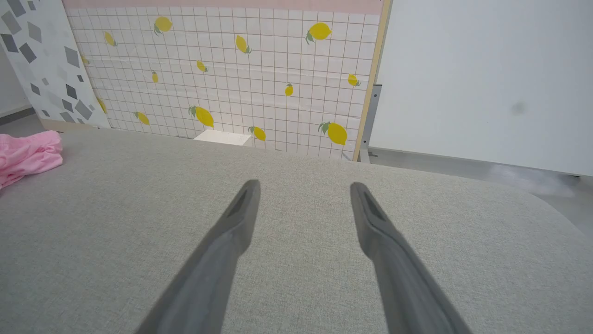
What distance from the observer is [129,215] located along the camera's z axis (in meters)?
0.288

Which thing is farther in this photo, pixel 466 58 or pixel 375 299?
pixel 466 58

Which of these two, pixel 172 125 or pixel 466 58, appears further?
pixel 172 125

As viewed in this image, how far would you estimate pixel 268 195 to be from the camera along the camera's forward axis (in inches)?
13.11

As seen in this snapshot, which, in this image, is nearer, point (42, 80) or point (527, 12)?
point (527, 12)

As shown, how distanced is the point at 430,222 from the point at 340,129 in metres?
0.644

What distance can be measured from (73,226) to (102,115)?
118.1 cm

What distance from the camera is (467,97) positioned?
895 mm

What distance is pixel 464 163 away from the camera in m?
1.038

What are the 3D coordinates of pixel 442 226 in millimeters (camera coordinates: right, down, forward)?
(190, 80, 295)

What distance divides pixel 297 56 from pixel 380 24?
284mm

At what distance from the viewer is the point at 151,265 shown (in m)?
0.233

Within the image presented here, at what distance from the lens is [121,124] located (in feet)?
3.764

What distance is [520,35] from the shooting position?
75.6 cm

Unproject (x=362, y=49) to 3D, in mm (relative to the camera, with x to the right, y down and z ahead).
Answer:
(217, -382, 752)

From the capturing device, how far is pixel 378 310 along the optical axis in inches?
8.02

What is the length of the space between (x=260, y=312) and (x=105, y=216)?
9.31 inches
